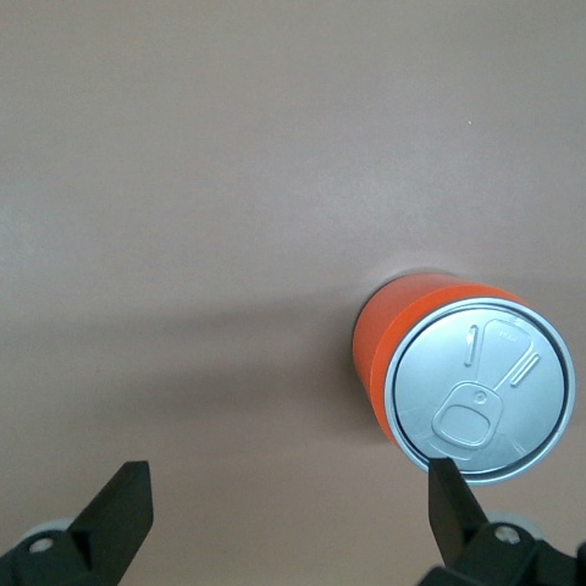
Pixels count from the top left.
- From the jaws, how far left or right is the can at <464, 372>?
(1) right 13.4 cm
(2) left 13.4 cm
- 1
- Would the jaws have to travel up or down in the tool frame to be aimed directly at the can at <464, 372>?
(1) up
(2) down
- 2
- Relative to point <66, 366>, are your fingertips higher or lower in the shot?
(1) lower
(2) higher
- 1
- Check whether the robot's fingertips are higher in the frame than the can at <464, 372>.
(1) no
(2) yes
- 1
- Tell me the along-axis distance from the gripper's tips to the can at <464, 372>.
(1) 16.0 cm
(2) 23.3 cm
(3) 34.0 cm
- 2
